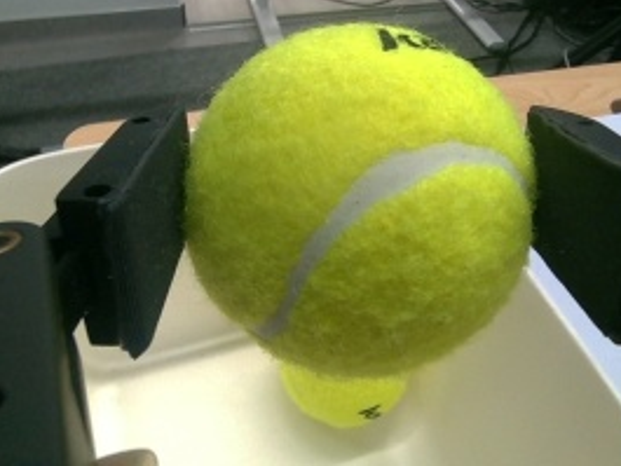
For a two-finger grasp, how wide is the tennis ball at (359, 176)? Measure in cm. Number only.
5.3
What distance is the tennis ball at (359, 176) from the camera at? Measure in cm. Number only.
6.6
